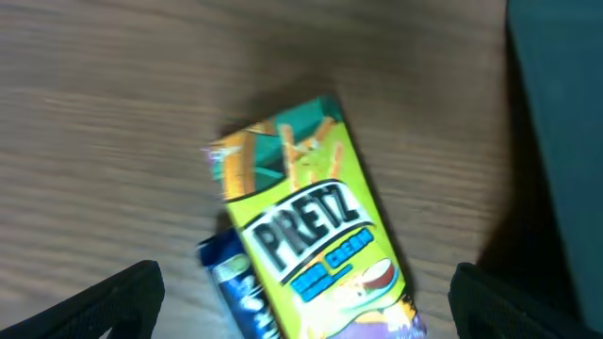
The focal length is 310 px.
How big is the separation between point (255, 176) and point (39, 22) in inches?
6.96

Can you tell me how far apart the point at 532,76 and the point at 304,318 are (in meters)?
0.188

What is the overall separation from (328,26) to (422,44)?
0.199 feet

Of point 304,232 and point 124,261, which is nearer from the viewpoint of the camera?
point 304,232

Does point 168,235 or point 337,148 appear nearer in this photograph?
point 337,148

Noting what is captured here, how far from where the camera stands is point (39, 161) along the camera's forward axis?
7.90 inches

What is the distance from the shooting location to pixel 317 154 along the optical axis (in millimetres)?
168

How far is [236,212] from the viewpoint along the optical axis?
0.172 m

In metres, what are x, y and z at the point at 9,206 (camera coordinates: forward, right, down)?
(0.203, -0.197, 0.025)

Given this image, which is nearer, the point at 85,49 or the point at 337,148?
the point at 337,148

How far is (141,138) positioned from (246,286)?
0.116 meters

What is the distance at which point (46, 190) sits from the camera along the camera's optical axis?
0.202m

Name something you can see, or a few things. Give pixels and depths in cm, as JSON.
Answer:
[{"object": "blue bar", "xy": [236, 294], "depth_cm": 17.7}, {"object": "Pretz box", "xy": [311, 236], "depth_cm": 16.8}]

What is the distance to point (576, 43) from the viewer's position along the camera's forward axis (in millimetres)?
182

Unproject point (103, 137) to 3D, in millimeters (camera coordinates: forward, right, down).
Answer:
(199, -132, -22)

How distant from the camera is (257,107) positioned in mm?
197

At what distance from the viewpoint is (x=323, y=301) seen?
16.9 centimetres

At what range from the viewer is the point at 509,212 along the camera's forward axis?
198mm
